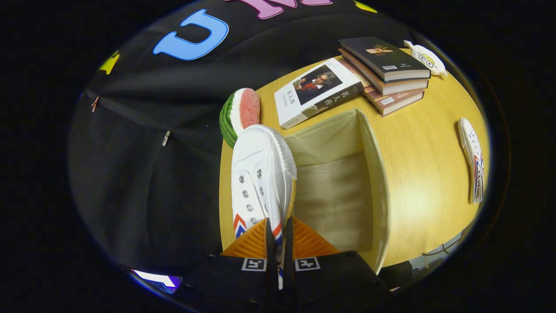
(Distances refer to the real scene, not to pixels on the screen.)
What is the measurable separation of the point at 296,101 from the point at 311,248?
1.348 ft

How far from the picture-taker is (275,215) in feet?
0.373

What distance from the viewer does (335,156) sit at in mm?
303

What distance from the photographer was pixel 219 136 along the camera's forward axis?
3.183 feet

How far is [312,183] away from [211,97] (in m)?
0.739

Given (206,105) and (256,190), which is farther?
(206,105)

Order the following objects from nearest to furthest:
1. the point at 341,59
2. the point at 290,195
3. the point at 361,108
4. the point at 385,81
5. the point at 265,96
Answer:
the point at 290,195 < the point at 385,81 < the point at 361,108 < the point at 341,59 < the point at 265,96

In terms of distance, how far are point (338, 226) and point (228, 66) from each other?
0.828 m

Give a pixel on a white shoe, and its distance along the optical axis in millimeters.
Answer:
[259,174], 138 millimeters

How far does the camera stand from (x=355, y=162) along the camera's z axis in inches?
11.50

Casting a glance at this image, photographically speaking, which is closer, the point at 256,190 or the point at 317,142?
the point at 256,190

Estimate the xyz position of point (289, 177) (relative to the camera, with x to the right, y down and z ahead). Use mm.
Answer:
(10, 22, 129)

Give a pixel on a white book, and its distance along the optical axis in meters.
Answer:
(319, 92), 0.346 meters

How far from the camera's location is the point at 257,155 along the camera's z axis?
146 mm

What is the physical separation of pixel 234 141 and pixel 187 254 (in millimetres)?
864

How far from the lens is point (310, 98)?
1.187ft

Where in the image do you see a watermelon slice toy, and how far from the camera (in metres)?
(239, 114), 0.440 metres

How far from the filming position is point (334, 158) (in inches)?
12.24

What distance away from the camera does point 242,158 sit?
0.163m

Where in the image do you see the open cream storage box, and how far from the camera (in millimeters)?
(339, 187), 301 millimeters

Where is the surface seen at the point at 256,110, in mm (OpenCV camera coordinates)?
(-78, -187, 488)
